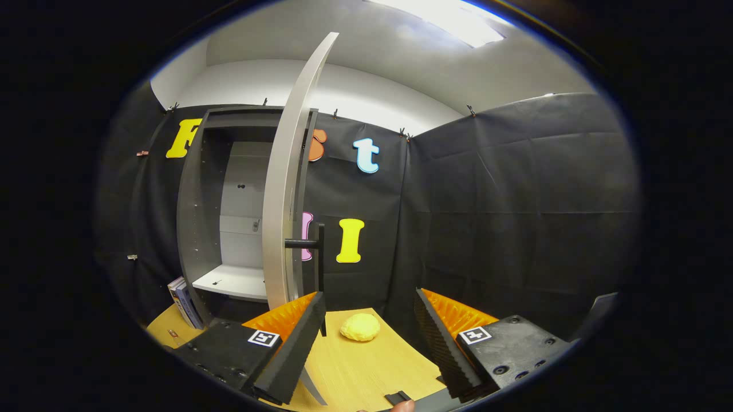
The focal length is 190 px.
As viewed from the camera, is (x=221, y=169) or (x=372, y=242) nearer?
(x=221, y=169)

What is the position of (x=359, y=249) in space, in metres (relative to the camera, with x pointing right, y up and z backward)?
(-0.047, -0.267, -1.066)

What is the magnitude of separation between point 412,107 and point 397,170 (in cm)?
87.0

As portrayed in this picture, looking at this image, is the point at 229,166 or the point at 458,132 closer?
the point at 229,166

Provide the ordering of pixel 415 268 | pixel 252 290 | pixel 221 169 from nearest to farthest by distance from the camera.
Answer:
pixel 252 290
pixel 221 169
pixel 415 268

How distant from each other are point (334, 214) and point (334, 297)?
571 millimetres

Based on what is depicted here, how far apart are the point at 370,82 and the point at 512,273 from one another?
186.4 cm

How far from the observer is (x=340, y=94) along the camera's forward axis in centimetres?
113.4

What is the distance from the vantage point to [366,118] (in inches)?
46.78

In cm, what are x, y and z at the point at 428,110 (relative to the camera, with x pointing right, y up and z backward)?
(62.9, 117.5, -157.3)

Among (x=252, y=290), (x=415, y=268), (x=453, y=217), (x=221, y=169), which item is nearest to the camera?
(x=252, y=290)

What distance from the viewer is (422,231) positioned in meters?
0.997

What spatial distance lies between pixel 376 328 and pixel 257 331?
0.707 metres

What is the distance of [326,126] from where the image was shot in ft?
3.288

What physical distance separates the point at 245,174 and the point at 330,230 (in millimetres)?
563

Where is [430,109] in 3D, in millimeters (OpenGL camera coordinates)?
(678, 1223, -1604)

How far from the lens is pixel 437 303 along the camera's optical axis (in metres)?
0.107

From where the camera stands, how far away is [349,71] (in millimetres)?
1224

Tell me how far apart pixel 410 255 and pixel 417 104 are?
1596mm

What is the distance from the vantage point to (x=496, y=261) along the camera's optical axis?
0.589 meters

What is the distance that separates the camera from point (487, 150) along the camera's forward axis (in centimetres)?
68.6

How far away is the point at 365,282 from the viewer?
1074mm

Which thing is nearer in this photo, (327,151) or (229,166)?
(229,166)
